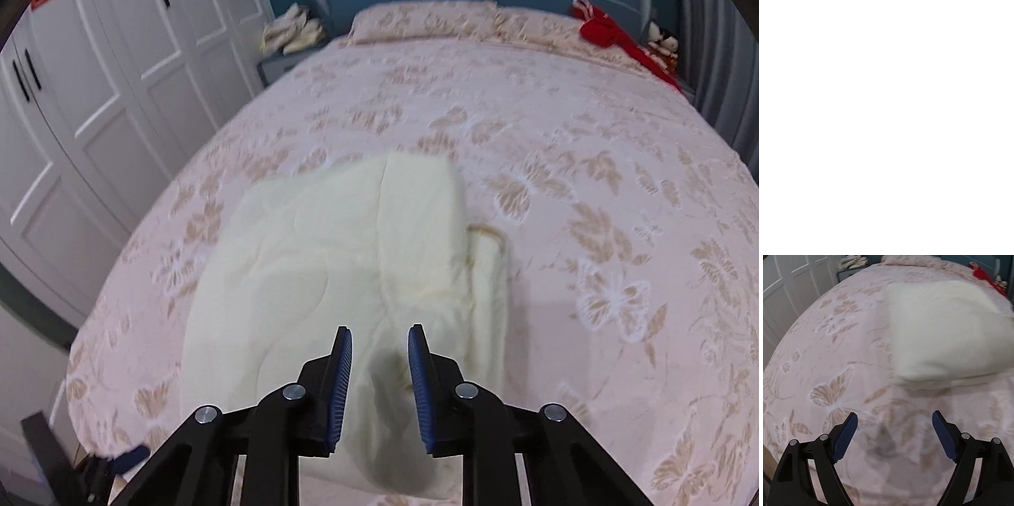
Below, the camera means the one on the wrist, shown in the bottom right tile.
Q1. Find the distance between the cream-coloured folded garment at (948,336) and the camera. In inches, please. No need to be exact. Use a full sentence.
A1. Seen from the camera, the cream-coloured folded garment at (948,336) lies at a depth of 5in.

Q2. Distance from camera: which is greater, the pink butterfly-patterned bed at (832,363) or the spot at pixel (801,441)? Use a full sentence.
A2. Checking the pink butterfly-patterned bed at (832,363) against the spot at pixel (801,441), the farther from the camera turns out to be the pink butterfly-patterned bed at (832,363).

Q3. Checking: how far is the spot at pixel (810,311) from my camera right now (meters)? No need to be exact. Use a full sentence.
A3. The estimated depth of the spot at pixel (810,311) from the camera is 0.36m.

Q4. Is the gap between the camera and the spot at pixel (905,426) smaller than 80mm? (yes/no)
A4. no

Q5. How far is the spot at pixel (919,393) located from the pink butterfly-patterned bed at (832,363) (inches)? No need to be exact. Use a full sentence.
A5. The vector from the spot at pixel (919,393) to the pink butterfly-patterned bed at (832,363) has a length of 7in.

